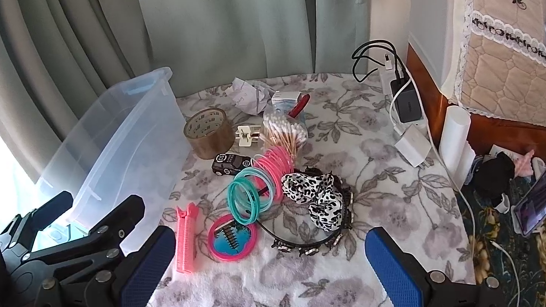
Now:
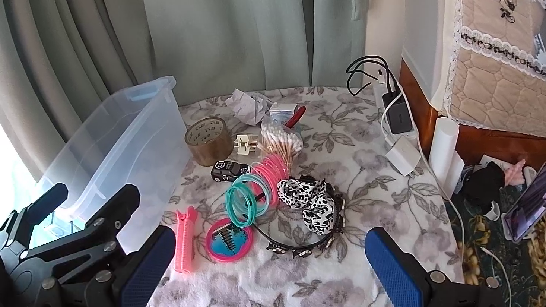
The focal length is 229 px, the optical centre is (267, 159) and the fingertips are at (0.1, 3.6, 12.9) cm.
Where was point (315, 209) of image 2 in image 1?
[322, 204]
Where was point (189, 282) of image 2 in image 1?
[191, 283]
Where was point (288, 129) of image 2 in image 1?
[292, 118]
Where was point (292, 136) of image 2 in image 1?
[297, 126]
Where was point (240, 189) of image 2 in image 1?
[241, 184]
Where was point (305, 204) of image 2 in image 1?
[312, 199]
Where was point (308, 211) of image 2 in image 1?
[315, 206]
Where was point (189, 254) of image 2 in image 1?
[191, 253]
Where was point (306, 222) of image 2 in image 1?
[312, 218]
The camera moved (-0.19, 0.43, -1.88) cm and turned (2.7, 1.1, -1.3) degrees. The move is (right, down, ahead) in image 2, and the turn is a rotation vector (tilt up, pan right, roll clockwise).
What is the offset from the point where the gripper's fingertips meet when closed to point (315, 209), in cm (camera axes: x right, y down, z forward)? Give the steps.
Same point in image 1: (322, 204)
Lens distortion: small
With the camera's turn undone = (322, 204) rotated by (-2.7, -1.1, 1.3) degrees = (317, 216)
Parallax in y = 216 - 209 = 7 px, too small to triangulate
Depth by eye ≈ 28.1 cm
Right of the camera ≈ 6.0 cm
Down from the camera ≈ 6.3 cm
Offset = (right, down, depth) - fingertips = (6.0, 6.3, 28.1) - (0.1, 3.6, 12.9) = (5.9, 2.7, 15.2) cm
If I closed now, would that point be between the fingertips? no
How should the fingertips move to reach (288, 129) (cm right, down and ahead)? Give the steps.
Same point in image 1: (292, 118)
Lens distortion: small
With the camera's turn undone = (292, 118) rotated by (-2.7, -1.1, 1.3) degrees = (288, 130)
Parallax in y = 130 - 129 = 1 px, too small to triangulate
Depth by eye ≈ 35.0 cm
Right of the camera = (x - centre x) · depth / focal length = (288 - 267) · 35.0 / 229 = 3.2 cm
Down from the camera = (y - centre y) · depth / focal length = (129 - 159) · 35.0 / 229 = -4.6 cm
Offset = (right, down, depth) - fingertips = (3.2, -4.6, 35.0) - (0.1, 3.6, 12.9) = (3.1, -8.2, 22.1) cm
If I closed now, would that point be between the fingertips? no
